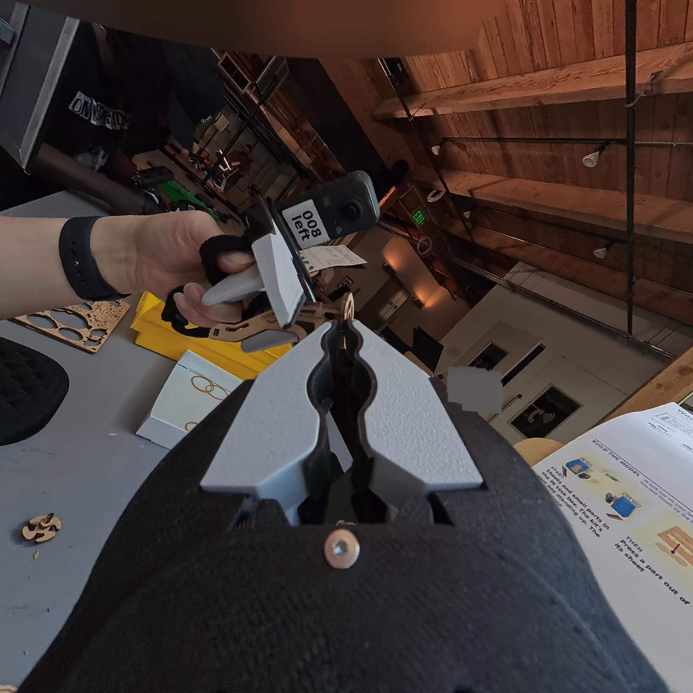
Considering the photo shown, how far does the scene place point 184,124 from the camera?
85.7cm

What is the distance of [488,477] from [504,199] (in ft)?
15.042

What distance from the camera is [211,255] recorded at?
0.589 ft

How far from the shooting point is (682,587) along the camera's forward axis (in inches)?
10.67

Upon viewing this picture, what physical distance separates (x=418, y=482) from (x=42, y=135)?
735 mm

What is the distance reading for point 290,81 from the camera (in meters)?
4.022

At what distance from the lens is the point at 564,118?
8.625ft

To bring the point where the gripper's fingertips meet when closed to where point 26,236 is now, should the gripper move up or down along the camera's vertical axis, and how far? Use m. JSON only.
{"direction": "up", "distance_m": 0.067}

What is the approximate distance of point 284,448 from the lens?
72 mm

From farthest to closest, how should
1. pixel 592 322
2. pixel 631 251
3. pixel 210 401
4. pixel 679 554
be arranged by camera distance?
1. pixel 592 322
2. pixel 631 251
3. pixel 210 401
4. pixel 679 554

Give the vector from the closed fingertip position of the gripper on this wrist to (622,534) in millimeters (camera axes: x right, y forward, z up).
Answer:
(296, 158, -214)

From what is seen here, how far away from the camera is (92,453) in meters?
0.300

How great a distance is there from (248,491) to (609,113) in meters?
3.637

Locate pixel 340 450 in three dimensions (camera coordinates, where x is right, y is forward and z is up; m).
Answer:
(-0.015, 0.698, -0.249)

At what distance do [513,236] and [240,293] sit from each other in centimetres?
575.9

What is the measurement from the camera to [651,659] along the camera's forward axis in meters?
0.252

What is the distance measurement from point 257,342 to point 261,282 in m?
0.050

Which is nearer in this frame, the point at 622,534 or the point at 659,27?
the point at 622,534

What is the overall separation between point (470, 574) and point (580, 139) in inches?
150.61

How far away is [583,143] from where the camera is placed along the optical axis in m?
2.619

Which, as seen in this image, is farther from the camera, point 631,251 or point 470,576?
point 631,251

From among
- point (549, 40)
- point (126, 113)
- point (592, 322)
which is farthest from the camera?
point (592, 322)

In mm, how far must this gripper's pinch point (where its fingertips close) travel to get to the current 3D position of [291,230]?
153

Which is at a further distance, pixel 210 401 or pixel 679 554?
pixel 210 401

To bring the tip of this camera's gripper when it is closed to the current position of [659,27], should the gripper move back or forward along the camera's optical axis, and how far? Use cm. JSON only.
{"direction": "forward", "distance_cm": 162.9}

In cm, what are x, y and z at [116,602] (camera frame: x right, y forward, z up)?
(-3.7, 4.7, -4.2)

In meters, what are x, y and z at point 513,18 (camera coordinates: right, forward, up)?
(1.330, 2.322, 2.621)
